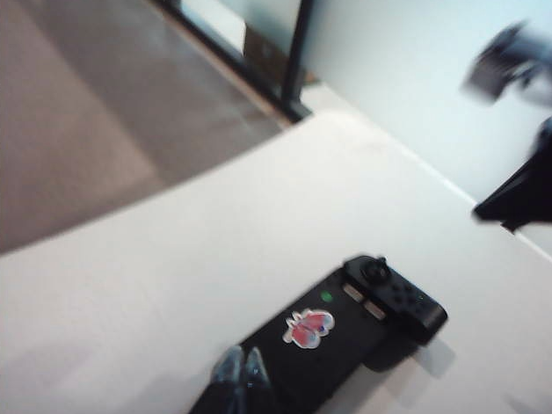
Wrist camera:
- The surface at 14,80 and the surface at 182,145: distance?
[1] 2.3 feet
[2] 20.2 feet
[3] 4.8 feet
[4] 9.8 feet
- [1] 2.3 feet
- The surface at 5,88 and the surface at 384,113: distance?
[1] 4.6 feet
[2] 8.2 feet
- [1] 4.6 feet
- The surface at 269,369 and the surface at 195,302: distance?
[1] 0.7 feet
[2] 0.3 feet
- [2] 0.3 feet
